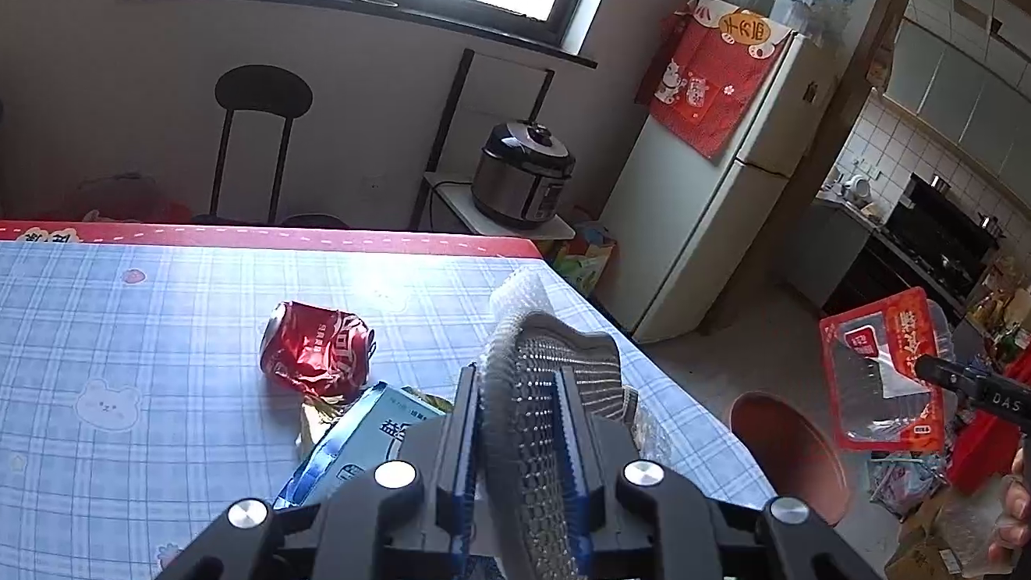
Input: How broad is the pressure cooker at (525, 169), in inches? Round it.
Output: About 10in across.
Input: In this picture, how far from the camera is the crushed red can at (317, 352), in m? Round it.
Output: That's 0.40m.
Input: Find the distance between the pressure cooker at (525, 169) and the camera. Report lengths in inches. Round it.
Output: Looks like 52in.
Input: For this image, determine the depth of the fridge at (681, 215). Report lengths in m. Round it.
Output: Estimated at 1.70m.
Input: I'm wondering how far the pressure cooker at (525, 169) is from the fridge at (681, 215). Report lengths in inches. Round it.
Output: Somewhere around 28in.
